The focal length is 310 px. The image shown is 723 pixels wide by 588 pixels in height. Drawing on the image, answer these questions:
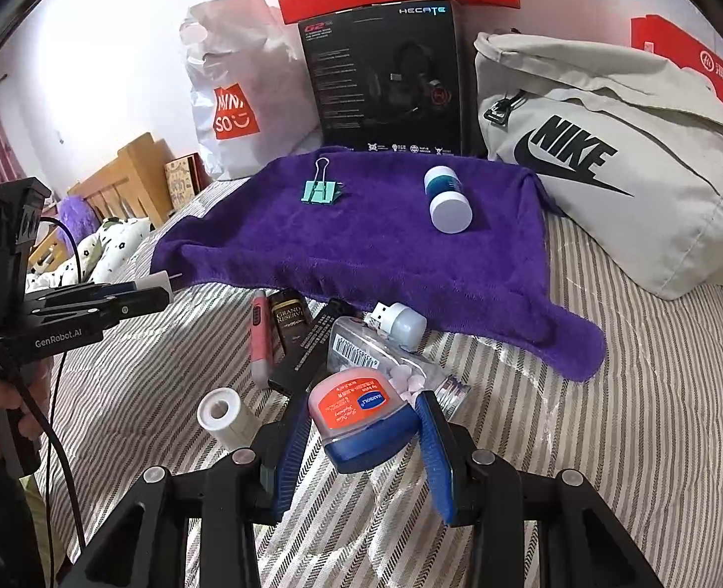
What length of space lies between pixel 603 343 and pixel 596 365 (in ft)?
0.04

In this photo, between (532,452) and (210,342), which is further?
(210,342)

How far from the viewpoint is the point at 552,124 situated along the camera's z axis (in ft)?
0.73

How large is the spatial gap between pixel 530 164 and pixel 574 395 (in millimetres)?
236

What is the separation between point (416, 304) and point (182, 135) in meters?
0.87

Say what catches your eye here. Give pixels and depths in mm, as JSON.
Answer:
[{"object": "pink jar", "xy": [362, 419], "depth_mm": 100}]

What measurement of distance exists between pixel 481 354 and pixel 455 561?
4.82 inches

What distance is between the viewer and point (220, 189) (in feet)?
1.53

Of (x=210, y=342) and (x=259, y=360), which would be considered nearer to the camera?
(x=259, y=360)

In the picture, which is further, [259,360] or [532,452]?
[259,360]

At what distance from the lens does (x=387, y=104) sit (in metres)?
0.36

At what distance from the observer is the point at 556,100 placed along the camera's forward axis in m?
0.23

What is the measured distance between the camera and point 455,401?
129 millimetres

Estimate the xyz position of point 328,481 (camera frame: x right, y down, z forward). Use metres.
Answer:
(-0.018, 0.097, 0.138)

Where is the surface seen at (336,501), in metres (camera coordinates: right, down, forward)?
(-0.013, 0.104, 0.129)

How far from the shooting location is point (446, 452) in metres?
0.07

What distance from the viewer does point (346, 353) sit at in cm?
16.2

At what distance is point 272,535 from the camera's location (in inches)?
4.61
